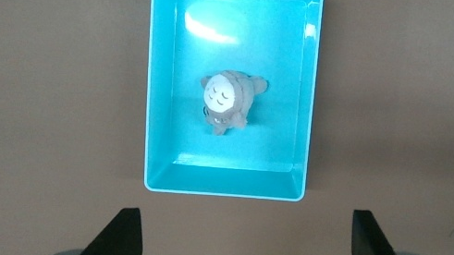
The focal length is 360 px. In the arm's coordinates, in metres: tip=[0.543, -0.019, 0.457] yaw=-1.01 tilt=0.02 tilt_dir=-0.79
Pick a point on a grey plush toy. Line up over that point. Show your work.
Grey plush toy: at (230, 91)
Going straight down, the gripper lands at: (259, 108)
Offset right in the image ≈ -0.042 m
Offset up in the image ≈ 0.038 m
Image right, in the arm's axes = (cos(yaw), sin(yaw)) = (cos(-1.01), sin(-1.01)) = (0.532, -0.847)
Image up, in the arm's axes = (-sin(yaw), cos(yaw)) = (0.847, 0.532)
Move = offset right · image right + offset up · image up = -0.042 · (0.532, -0.847) + 0.038 · (0.847, 0.532) = (0.010, 0.056) m
Goal = tip + move = (0.543, -0.019) + (0.010, 0.056) = (0.553, 0.037) m
Distance to move = √(0.010² + 0.056²) = 0.057 m
Lined up already (within 0.02 m)? 0.057 ≥ 0.02, so no
